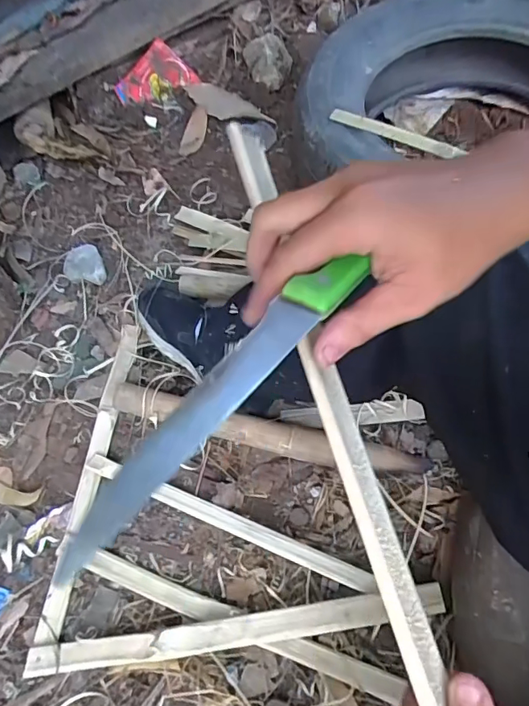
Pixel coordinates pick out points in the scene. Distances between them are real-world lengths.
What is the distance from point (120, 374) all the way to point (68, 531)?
24.5 centimetres

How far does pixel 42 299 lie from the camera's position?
876mm

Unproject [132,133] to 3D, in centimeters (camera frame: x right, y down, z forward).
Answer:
(-29.3, -48.7, 109.3)

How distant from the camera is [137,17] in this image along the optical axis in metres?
1.095

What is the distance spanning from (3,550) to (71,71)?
3.076ft

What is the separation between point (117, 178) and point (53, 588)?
767mm

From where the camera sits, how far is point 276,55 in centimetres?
110.9

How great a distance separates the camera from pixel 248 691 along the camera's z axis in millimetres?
588

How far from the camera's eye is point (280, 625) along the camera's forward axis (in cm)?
58.7

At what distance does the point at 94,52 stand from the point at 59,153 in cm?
26.1

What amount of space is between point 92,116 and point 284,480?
933mm

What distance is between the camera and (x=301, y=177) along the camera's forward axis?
1002 millimetres

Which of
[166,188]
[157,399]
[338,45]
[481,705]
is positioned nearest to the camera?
[481,705]

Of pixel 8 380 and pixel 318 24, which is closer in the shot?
pixel 8 380

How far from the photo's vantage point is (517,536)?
42.9cm

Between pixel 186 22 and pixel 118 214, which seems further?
pixel 186 22

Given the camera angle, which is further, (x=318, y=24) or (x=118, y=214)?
(x=318, y=24)

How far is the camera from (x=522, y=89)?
1.007m

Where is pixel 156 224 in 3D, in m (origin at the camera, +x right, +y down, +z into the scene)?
(-0.213, -0.252, 0.971)

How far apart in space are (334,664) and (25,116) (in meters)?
1.191

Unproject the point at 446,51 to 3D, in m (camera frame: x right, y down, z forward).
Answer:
(0.361, -0.599, 0.980)

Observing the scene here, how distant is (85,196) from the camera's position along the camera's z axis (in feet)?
3.347

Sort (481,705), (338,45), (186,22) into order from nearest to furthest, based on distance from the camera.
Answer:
1. (481,705)
2. (338,45)
3. (186,22)
